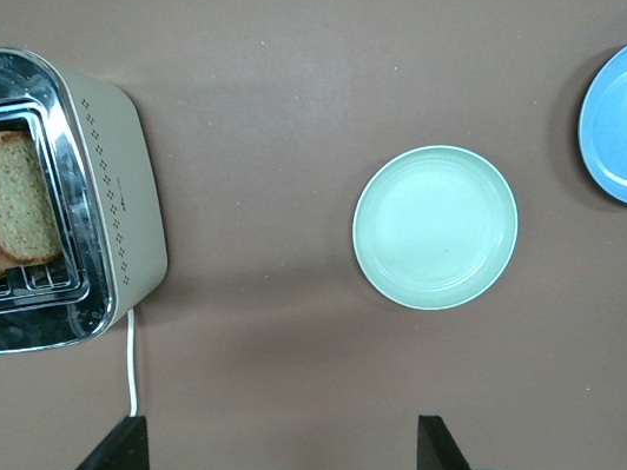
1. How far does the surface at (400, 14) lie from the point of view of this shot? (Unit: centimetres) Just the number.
53
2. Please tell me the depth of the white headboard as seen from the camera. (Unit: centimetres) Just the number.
White headboard not visible.
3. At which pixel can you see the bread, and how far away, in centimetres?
(5, 206), 34 cm
